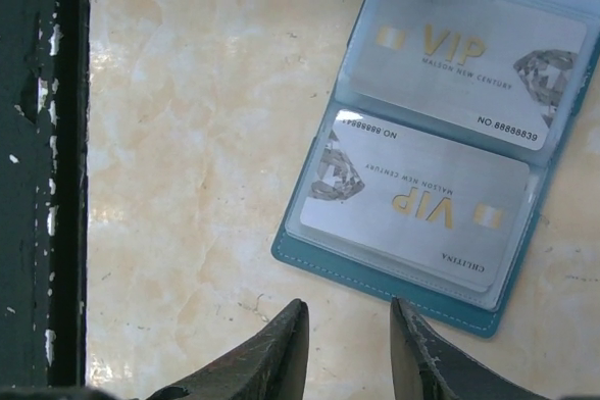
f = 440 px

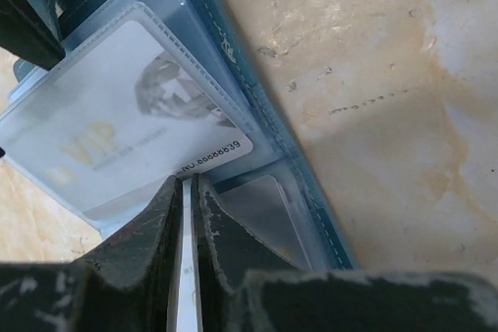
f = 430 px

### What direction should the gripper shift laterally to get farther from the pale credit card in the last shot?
right

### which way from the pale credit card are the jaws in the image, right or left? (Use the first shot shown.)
left

